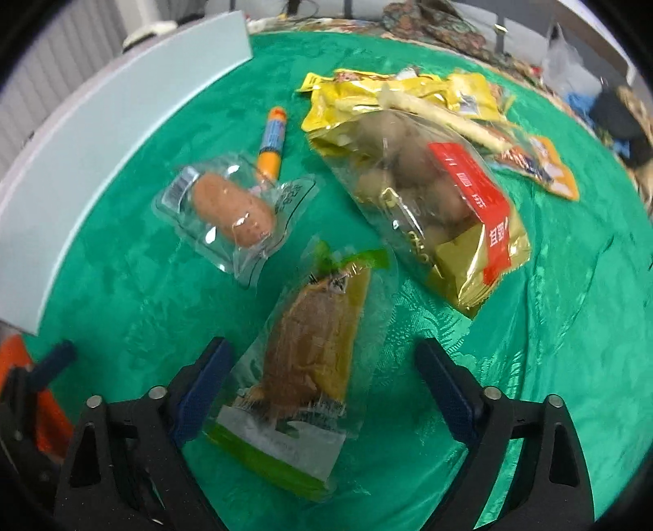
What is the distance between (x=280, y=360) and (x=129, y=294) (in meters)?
0.123

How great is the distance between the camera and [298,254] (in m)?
0.142

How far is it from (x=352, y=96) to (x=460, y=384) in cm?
21.4

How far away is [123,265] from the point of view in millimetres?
146

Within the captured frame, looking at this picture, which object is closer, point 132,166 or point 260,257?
point 260,257

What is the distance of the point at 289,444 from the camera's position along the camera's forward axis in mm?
100

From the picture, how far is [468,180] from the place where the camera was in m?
0.096

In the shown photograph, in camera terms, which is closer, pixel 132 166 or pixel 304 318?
pixel 304 318

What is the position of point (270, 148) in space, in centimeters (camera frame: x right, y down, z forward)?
(-3.8, -8.8, 16.6)

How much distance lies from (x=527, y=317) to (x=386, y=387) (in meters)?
0.101

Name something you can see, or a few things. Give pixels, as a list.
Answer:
- clear cake packet (309, 363)

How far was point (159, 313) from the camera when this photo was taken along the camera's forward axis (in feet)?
0.427

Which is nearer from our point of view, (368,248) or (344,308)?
(344,308)

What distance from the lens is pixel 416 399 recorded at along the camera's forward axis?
0.350ft

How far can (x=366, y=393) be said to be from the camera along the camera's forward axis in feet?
0.360

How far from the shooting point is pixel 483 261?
90mm

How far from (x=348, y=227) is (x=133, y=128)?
259 mm

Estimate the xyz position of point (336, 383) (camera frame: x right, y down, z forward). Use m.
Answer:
(0.006, 0.047, 0.097)
